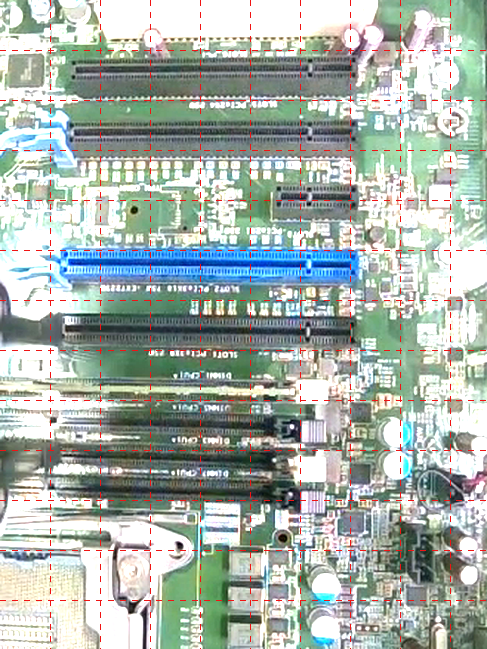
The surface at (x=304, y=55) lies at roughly 197 mm from the camera.
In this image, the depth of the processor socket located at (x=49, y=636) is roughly 169 mm.
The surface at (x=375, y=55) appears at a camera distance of 194 mm.
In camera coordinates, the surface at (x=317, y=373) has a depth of 182 mm.
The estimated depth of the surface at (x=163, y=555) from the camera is 175 mm.
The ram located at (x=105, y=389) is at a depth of 180 mm.
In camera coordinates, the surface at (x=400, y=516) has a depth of 177 mm.
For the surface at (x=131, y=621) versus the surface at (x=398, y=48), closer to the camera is the surface at (x=131, y=621).
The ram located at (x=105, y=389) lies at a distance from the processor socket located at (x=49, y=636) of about 78 mm.
